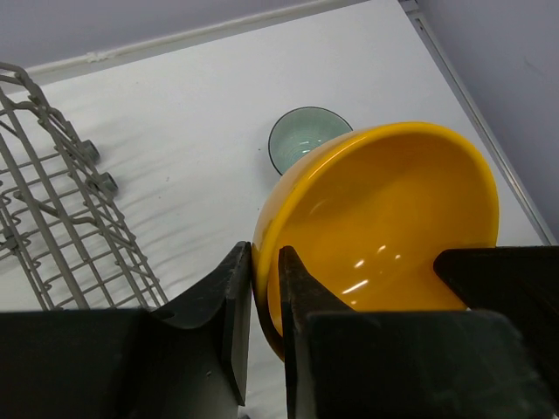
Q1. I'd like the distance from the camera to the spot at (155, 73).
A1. About 48.8 cm

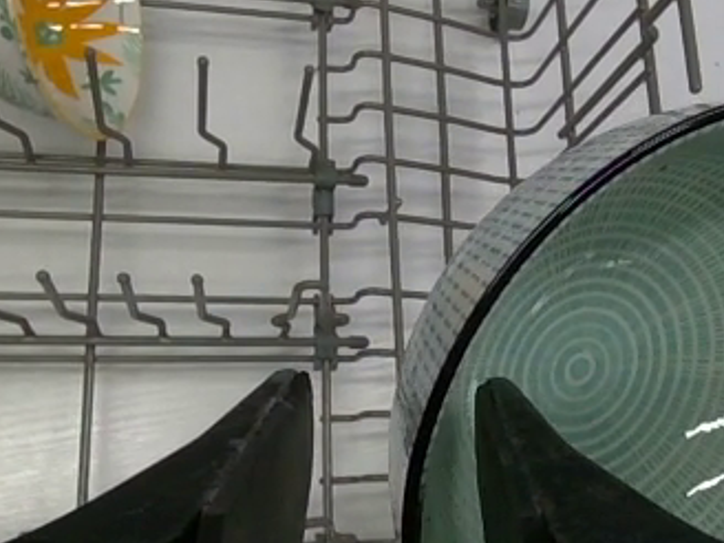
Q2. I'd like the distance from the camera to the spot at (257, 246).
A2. About 43.9 cm

